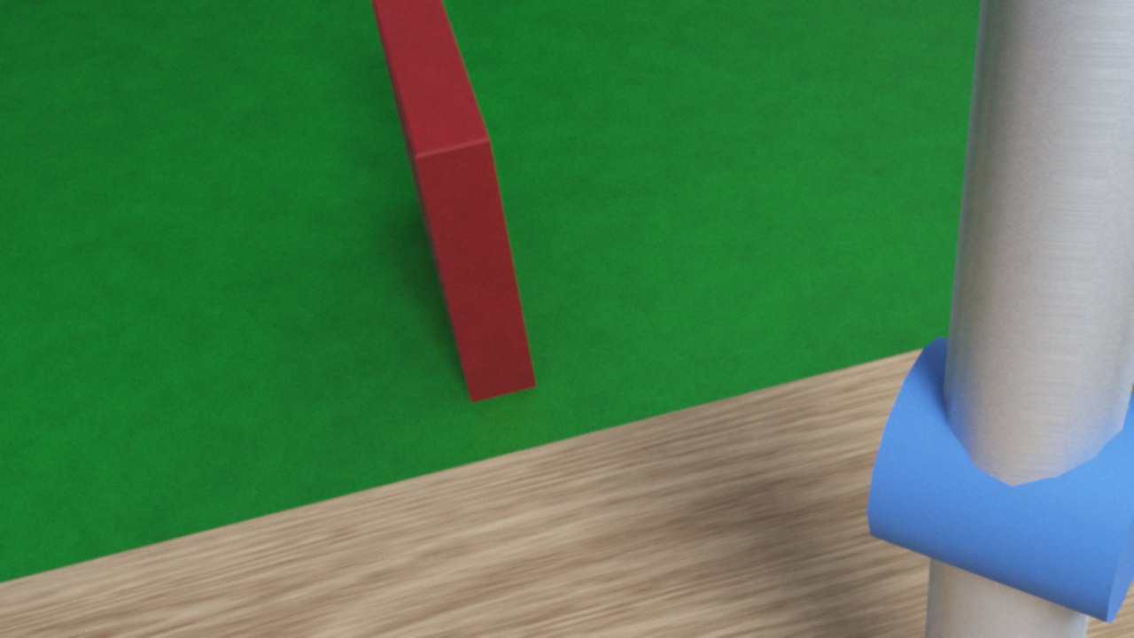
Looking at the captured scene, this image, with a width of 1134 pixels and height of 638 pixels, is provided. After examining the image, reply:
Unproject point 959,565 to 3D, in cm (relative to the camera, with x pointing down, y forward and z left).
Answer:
(6.6, 40.5, -10.5)

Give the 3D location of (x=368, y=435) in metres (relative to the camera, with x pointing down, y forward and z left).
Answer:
(0.155, 2.008, 0.264)

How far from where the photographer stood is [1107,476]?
37.4cm

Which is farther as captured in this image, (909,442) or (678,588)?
(678,588)

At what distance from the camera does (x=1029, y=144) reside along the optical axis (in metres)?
0.32

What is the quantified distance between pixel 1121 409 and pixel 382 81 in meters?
2.36

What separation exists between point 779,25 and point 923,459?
2319 millimetres

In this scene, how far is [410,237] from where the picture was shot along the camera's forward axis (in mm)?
2313

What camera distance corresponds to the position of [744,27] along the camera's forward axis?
263.8cm

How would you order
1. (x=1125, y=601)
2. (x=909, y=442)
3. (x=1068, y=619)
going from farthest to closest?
1. (x=1125, y=601)
2. (x=1068, y=619)
3. (x=909, y=442)

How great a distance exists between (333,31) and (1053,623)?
8.271ft

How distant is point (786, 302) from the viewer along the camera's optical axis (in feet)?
6.90

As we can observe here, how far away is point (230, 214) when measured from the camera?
7.910 feet

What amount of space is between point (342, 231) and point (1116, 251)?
2.07 m

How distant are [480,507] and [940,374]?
12.30 inches

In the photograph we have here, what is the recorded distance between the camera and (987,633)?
1.392ft

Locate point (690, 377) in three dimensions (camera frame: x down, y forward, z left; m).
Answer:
(0.078, 2.017, -0.165)

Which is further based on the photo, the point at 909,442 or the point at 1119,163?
the point at 909,442

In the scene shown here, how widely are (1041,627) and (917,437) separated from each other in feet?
0.24

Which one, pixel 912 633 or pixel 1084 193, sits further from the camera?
pixel 912 633

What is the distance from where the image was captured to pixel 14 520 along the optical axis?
1971mm

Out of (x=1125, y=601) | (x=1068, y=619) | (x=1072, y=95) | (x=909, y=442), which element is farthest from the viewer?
(x=1125, y=601)

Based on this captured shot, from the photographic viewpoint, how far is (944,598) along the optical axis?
1.417ft
